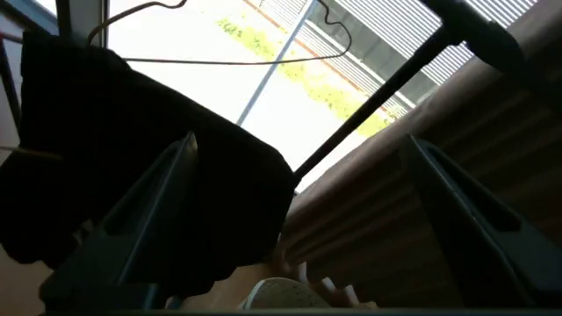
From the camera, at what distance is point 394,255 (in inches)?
41.94

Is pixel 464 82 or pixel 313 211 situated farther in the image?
pixel 313 211

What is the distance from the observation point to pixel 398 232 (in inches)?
37.74

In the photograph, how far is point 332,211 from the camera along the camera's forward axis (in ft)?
3.305

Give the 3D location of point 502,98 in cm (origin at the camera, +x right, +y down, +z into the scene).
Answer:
(47.2, -12.5, 59.6)

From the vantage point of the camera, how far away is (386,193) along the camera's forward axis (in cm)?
87.0

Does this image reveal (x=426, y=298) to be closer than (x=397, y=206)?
No

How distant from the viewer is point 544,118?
594 millimetres

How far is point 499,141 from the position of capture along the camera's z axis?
2.126 ft

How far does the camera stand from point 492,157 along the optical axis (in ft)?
2.220

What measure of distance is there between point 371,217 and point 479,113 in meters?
0.463

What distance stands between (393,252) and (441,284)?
0.256m

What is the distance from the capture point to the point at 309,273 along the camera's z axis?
1336mm

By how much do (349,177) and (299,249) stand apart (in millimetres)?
489

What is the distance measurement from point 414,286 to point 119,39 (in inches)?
71.63

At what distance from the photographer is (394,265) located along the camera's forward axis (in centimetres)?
110.2

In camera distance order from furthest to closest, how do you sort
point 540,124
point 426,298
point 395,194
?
point 426,298 → point 395,194 → point 540,124

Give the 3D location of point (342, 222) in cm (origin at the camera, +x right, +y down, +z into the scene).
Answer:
(22.4, 23.3, 102.4)

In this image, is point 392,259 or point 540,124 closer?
point 540,124

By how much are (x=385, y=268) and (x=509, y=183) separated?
58.8cm

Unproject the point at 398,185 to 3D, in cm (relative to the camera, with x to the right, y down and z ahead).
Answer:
(34.9, 8.2, 83.8)

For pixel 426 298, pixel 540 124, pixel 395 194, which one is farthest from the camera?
pixel 426 298

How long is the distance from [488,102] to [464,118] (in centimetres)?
5.4
